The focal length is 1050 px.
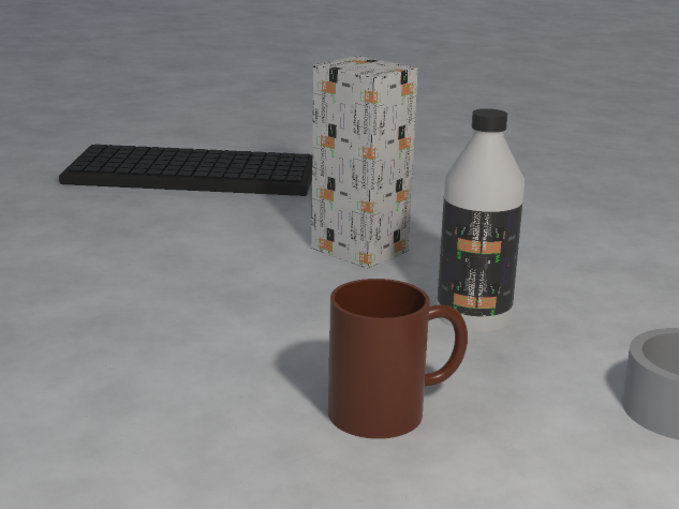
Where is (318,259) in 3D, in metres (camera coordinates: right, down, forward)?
(-0.022, 0.006, 1.079)

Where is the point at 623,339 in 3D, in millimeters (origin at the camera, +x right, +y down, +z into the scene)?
(253, 75, 924)

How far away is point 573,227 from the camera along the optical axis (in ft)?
3.89

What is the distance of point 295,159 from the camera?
1.34 m

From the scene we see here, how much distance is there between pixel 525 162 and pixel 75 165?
58.7 cm

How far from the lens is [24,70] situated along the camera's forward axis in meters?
1.85

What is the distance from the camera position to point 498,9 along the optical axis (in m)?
2.63

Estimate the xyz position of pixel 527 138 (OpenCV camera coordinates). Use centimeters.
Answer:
(27.4, -16.9, 152.5)

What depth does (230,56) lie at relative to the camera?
6.593 feet

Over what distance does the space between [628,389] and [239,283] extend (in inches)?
15.53

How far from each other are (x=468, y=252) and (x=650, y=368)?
199mm

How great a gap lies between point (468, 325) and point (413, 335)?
199 mm

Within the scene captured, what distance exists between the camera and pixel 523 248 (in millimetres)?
1123

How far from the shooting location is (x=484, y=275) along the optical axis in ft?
2.99

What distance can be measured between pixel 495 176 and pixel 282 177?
0.44m

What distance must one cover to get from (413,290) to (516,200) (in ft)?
0.55

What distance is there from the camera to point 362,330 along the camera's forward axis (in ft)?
2.41

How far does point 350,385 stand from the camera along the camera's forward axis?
75.4 centimetres
